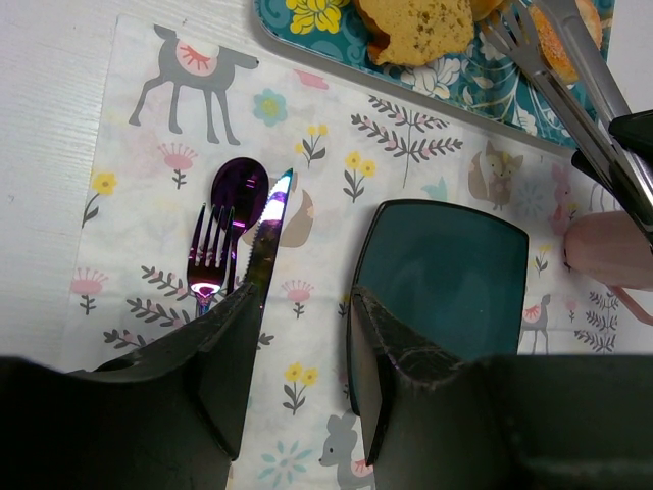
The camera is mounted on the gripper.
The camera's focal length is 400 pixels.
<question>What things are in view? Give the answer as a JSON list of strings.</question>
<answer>["fork", "spoon", "knife", "dark teal plate", "floral tray", "bread", "metal tongs", "pink cup", "animal-patterned mat", "black gripper fingers"]</answer>
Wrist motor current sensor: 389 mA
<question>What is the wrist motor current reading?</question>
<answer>389 mA</answer>
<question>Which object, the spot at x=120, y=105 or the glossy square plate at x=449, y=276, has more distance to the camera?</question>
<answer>The glossy square plate at x=449, y=276</answer>
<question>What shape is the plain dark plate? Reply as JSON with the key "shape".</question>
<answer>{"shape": "square with rounded corners"}</answer>
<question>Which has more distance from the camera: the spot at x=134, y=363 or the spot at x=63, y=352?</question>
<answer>The spot at x=63, y=352</answer>
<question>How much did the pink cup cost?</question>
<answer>The photo can't show what the pink cup cost.</answer>
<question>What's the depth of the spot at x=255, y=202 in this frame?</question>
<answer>27.7 centimeters</answer>
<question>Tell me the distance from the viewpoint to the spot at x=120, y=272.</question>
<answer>25.8 centimeters</answer>
